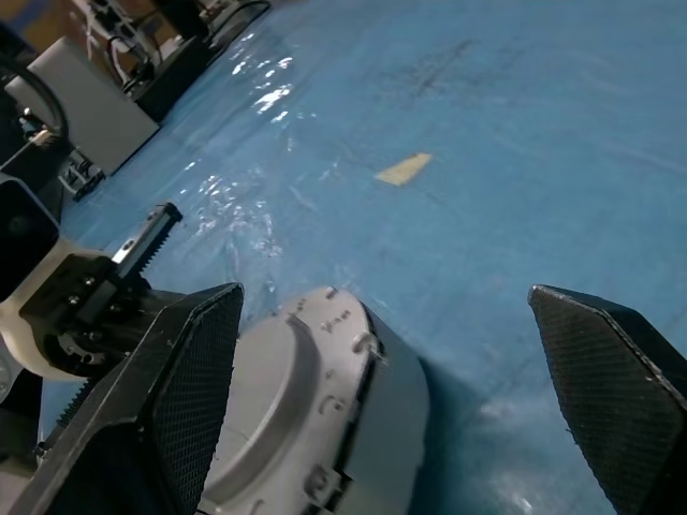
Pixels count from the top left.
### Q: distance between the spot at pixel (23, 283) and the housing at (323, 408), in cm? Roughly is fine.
Roughly 15 cm.

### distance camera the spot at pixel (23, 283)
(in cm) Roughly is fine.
Roughly 18 cm.

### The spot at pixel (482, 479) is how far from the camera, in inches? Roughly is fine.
Roughly 5 in.

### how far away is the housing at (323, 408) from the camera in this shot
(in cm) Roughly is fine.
Roughly 11 cm.

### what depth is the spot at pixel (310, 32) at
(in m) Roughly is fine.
Roughly 0.54 m.

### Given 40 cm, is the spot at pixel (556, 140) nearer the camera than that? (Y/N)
Y.

